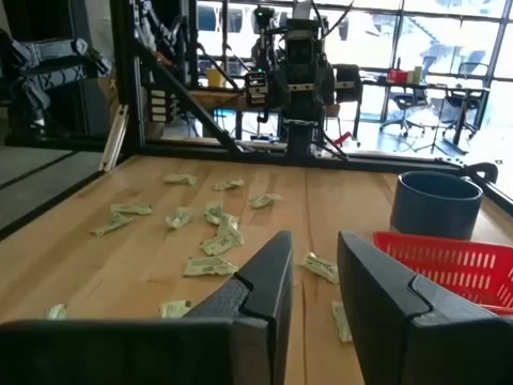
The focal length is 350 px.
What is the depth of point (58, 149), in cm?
76.4
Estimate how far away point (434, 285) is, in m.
0.071
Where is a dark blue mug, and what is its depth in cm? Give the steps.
Pixel: (437, 199)
Opposite edges: (395, 198), (478, 211)
Span in the image = sqrt((478 - 395)**2 + (211 - 198)**2) = 84 px
True span ~ 9.9 cm
Depth = focal length * true span / span in the image = 350 * 9.9 / 84 = 41.2 cm
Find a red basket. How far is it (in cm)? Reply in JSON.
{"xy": [482, 271], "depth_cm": 37.4}
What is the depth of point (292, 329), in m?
0.314
